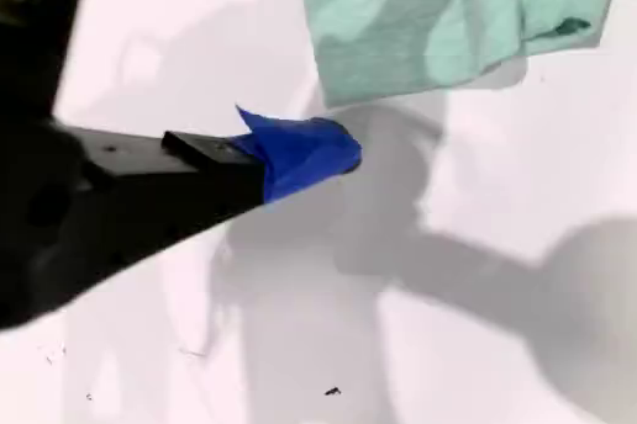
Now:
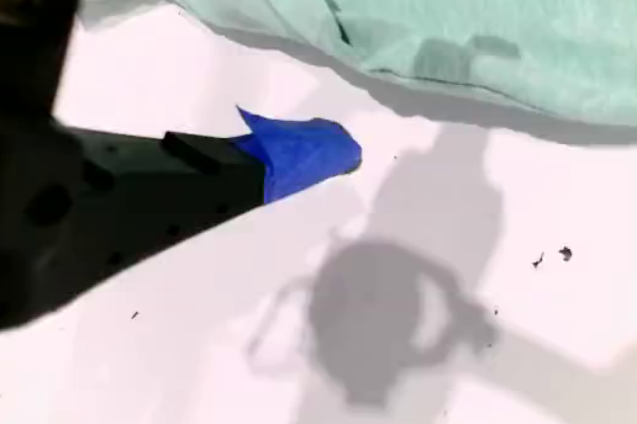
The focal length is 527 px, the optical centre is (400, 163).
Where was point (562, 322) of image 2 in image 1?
out of view
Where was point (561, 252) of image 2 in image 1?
out of view
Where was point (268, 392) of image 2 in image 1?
out of view
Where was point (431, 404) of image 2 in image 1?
out of view
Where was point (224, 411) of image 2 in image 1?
out of view
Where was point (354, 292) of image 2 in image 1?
out of view
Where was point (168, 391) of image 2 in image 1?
out of view
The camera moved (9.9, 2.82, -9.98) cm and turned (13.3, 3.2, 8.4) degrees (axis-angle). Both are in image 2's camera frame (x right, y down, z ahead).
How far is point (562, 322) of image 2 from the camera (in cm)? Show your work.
Match in image 1: out of view, so can't triangulate
Depth by eye: about 12.8 cm
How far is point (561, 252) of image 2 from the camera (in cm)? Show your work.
Match in image 1: out of view, so can't triangulate
Depth by eye: about 13.0 cm
